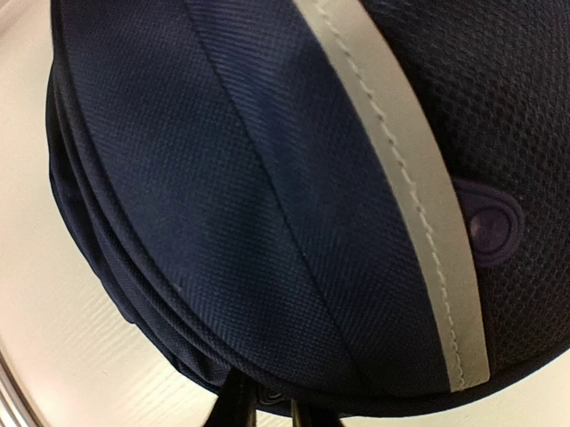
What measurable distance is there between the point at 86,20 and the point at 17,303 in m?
0.268

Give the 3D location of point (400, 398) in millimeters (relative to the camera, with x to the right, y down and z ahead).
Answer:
(27, 41, 57)

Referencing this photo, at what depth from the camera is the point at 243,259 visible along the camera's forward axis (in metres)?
0.056

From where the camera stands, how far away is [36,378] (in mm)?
182

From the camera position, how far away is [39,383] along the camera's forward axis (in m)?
0.181

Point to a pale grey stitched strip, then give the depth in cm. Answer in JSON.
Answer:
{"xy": [401, 196], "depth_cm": 4.7}

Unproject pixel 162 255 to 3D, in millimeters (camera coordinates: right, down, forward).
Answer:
(-23, 8, 58)

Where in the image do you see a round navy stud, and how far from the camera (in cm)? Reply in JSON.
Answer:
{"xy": [485, 222], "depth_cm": 4.5}

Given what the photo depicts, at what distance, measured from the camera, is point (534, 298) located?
0.046 m

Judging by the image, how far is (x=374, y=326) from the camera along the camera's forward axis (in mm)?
54

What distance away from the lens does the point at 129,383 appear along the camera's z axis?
0.182 m

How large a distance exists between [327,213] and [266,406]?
0.170 ft

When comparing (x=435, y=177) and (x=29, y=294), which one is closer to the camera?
(x=435, y=177)

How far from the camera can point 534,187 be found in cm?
4.2

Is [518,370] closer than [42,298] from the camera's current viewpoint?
Yes

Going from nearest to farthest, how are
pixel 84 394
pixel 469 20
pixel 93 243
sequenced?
pixel 469 20, pixel 93 243, pixel 84 394

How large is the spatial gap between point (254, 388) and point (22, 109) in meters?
0.353

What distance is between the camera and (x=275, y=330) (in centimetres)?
5.8
